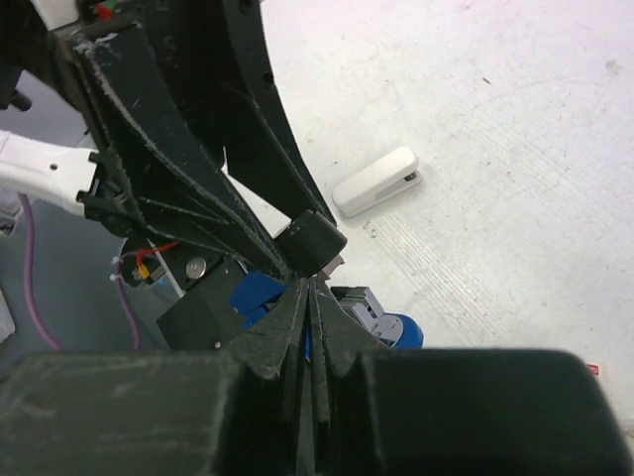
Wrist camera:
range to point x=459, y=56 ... 49.5 cm
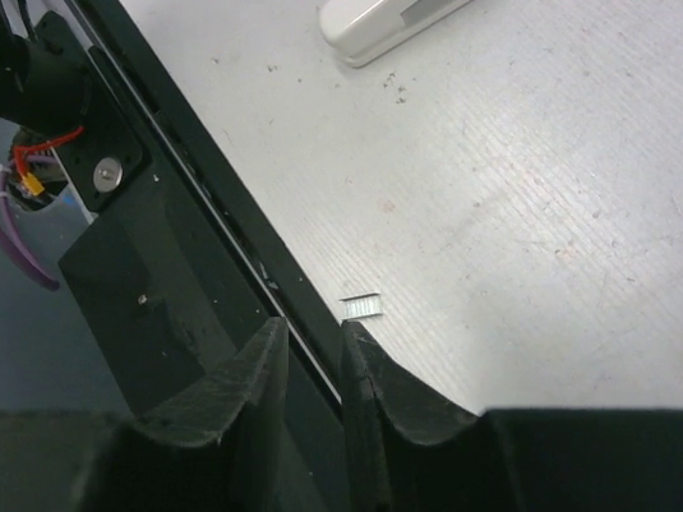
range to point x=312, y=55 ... 34.0 cm
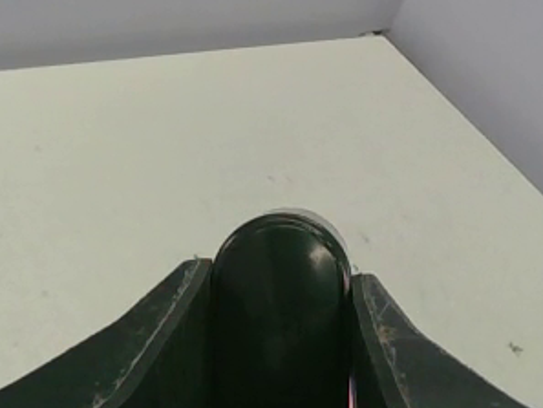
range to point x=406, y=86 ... 76.9 cm
